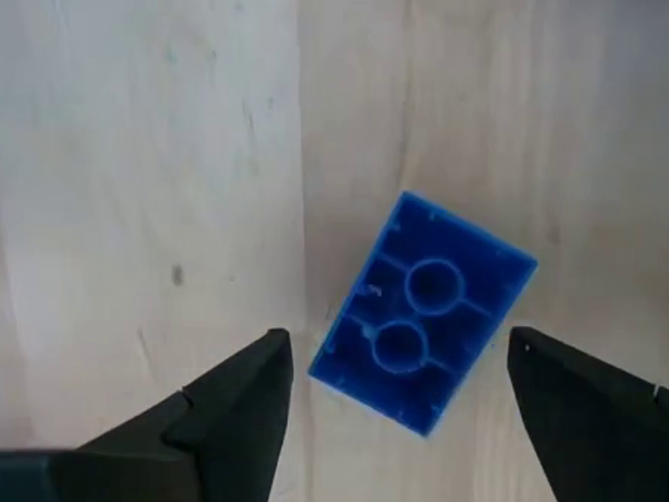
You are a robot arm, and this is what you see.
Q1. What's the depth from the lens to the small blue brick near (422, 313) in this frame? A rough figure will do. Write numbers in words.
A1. Eleven centimetres.

